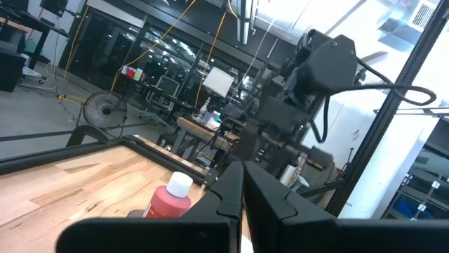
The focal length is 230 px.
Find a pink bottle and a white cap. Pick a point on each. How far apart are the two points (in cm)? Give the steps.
Pink bottle: at (170, 202), depth ≈ 26.4 cm
White cap: at (181, 181), depth ≈ 27.7 cm
Difference across the image ≈ 2.4 cm
Depth difference = 27.7 − 26.4 = 1.3 cm
Distance = √(difference across the image² + depth difference²) = √(2.4² + 1.3²) = 2.7 cm
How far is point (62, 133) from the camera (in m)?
2.48
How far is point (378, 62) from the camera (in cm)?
322.7
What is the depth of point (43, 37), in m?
3.44
